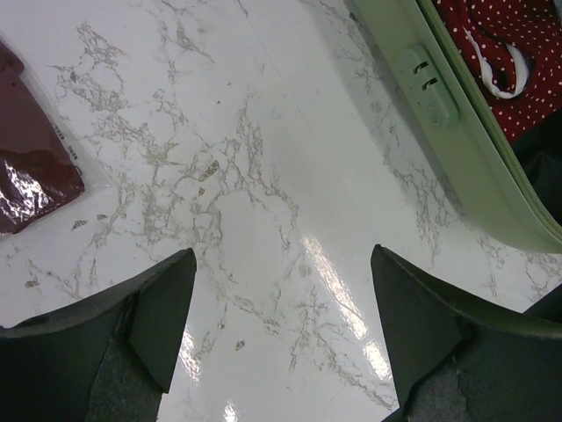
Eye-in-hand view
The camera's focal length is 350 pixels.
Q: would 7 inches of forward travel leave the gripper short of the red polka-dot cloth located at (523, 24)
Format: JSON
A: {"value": true}
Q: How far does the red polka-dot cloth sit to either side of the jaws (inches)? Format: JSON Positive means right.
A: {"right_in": 8.7}
